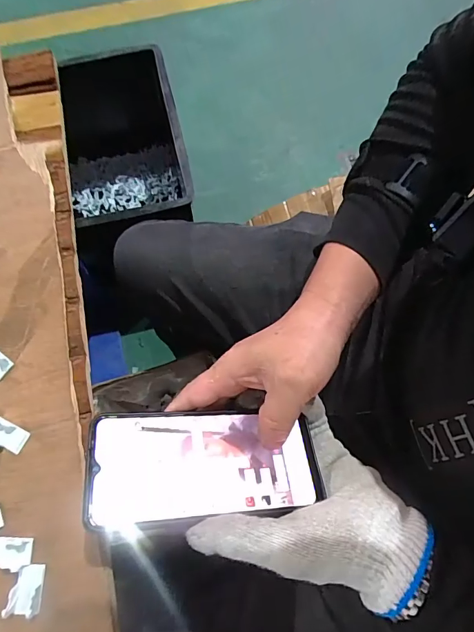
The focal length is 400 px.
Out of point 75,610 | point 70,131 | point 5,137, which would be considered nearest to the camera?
point 75,610

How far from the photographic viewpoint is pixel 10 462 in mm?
298

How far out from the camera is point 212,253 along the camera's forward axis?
1.489ft

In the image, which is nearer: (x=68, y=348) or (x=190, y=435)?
(x=190, y=435)

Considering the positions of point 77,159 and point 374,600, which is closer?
point 374,600

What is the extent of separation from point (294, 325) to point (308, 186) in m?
0.941

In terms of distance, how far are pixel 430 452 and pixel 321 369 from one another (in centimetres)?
11.5

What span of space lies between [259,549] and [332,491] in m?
0.073

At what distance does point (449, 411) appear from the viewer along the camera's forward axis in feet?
0.894

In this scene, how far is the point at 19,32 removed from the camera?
1.227 meters

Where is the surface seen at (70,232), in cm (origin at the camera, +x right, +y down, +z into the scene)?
(-15.4, -7.7, 36.7)

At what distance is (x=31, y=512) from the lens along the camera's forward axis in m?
0.288

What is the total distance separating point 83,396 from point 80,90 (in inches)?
34.36

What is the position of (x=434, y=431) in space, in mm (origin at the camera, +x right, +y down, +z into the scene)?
(140, 83, 284)

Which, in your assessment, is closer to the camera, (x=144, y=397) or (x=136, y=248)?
(x=136, y=248)

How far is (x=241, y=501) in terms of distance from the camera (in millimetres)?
267

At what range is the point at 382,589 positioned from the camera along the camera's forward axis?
0.792ft

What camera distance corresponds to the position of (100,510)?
241mm

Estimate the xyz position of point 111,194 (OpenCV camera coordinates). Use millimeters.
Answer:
(-334, -320, 1058)

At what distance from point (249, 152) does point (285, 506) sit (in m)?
1.043

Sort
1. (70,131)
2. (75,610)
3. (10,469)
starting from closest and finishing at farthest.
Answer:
1. (75,610)
2. (10,469)
3. (70,131)

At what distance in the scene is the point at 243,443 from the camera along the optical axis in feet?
0.958

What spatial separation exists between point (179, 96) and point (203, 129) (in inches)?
4.90
